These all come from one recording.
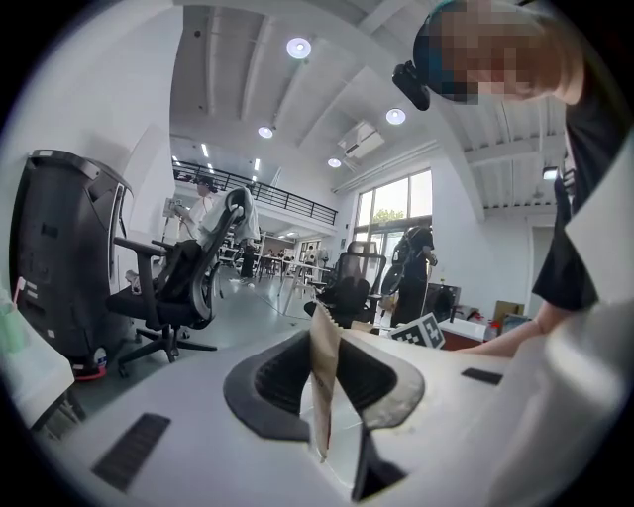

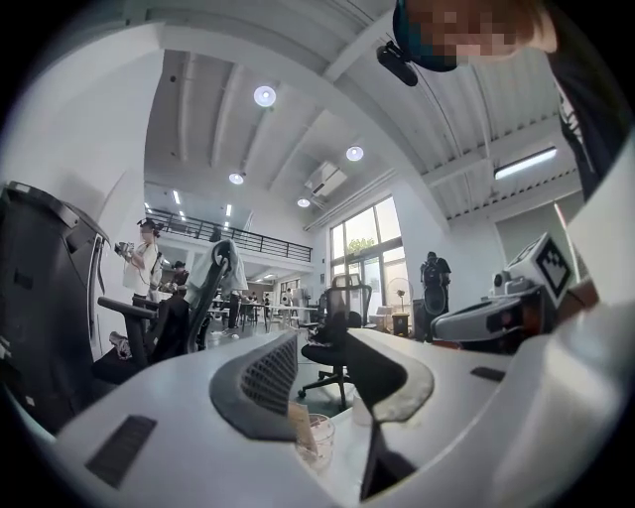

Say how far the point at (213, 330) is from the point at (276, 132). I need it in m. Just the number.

6.09

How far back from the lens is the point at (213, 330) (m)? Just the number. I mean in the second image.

2.90

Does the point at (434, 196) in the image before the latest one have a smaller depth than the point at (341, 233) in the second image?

Yes.

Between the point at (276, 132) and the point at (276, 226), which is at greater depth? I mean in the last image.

point at (276, 226)

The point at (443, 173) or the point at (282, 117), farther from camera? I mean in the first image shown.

point at (282, 117)

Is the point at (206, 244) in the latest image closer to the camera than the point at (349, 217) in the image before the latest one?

Yes.

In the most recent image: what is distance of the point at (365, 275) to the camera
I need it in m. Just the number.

4.96

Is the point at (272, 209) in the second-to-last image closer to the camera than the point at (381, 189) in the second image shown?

No.

